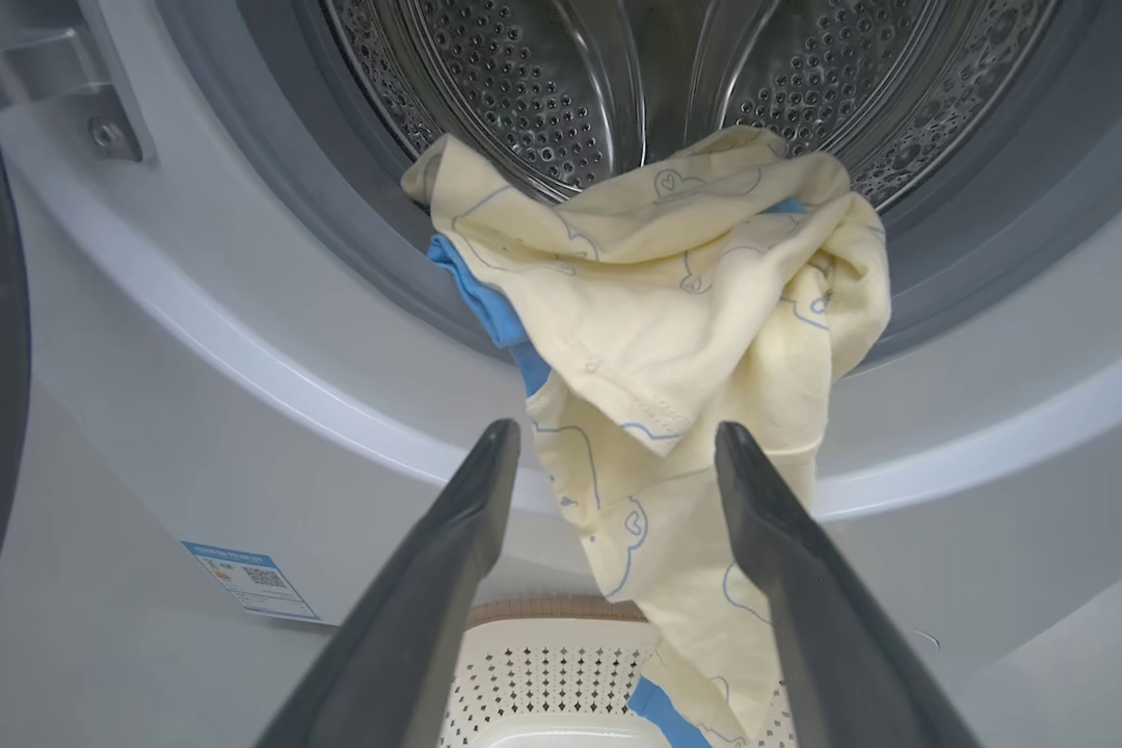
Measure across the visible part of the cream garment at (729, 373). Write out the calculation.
Physical size ≈ 14.4 cm
Edge pixels: (543, 464), (888, 296)
Size in pixels = sqrt((888 - 543)^2 + (464 - 296)^2) = 384 px
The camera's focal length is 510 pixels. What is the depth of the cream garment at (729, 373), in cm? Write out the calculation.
Depth = focal length * physical size / size in pixels = 510 * 14.4 / 384 = 19.1 cm
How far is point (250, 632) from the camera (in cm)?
39.1
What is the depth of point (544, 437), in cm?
19.8
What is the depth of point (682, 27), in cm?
42.3
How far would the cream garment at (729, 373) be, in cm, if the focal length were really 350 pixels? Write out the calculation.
Depth = focal length * physical size / size in pixels = 350 * 14.4 / 384 = 13.1 cm
